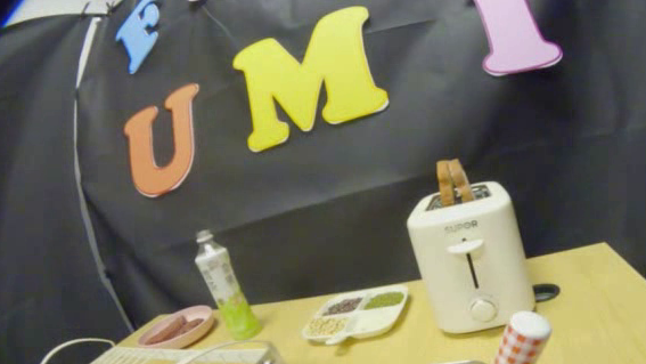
The toaster at (469, 256) lies at roughly 360mm from the camera.
The camera sees the point at (538, 224) at a depth of 630mm.
Out of the point at (204, 135) and the point at (468, 155), closest to the camera is the point at (468, 155).
Between the point at (351, 6) and the point at (485, 77), the one more in the foreground is the point at (485, 77).
From where the picture was taken, the point at (588, 29) is about 576mm away.
